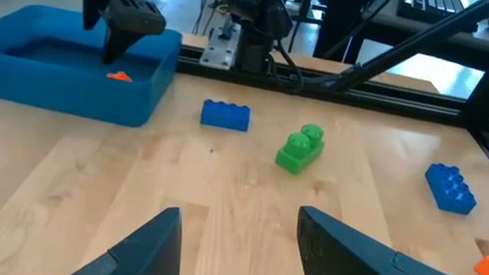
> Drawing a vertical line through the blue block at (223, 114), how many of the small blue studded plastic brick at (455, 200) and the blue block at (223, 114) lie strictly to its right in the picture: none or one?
One
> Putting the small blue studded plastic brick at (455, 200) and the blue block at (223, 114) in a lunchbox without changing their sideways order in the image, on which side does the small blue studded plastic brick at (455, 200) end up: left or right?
Right
